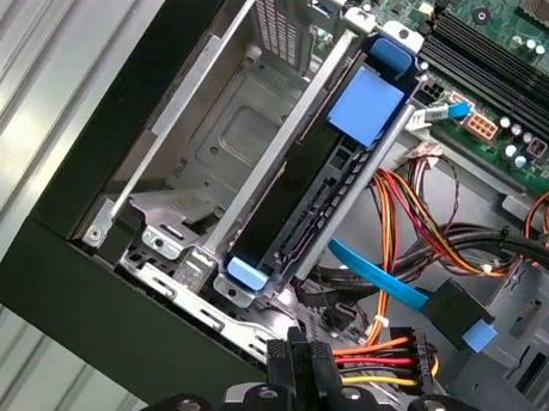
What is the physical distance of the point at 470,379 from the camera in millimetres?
323

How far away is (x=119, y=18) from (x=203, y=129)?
108 millimetres

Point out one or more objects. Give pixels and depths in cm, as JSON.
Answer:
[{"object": "blue ribbon", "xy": [384, 281], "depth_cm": 23.1}, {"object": "disk", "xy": [305, 201], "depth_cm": 19.5}]

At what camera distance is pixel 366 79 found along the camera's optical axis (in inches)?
7.35

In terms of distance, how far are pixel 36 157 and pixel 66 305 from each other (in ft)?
0.710

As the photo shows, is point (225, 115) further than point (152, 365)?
Yes

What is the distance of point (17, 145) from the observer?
35.6cm

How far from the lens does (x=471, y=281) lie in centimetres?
34.0

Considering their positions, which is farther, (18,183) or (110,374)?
(18,183)

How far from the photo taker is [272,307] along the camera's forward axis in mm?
227

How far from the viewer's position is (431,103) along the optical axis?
324 mm

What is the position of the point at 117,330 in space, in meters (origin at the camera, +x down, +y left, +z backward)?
(0.047, 0.060, -0.181)

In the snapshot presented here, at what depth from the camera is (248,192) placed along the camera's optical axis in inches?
7.67

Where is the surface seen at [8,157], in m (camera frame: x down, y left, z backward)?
(-0.037, 0.204, -0.357)

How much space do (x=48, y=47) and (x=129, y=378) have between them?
10.88 inches

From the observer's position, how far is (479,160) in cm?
33.2

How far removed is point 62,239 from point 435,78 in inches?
10.16
